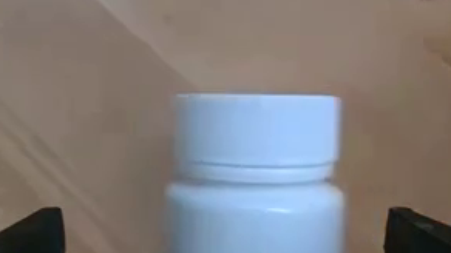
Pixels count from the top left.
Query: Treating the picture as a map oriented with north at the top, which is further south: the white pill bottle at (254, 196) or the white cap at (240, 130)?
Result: The white pill bottle.
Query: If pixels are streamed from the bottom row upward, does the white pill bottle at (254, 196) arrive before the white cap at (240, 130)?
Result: Yes.
